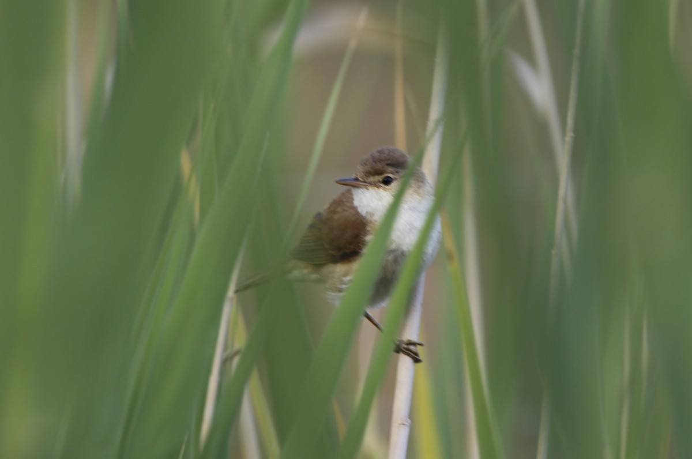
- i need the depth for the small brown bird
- That's 16.1 inches.
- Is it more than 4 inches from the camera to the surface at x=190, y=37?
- yes
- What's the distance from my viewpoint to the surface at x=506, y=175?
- Maybe 9.7 inches.
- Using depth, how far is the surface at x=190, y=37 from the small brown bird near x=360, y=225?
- Around 8.0 inches.
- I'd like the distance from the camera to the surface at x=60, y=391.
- It's roughly 8.6 inches from the lens.
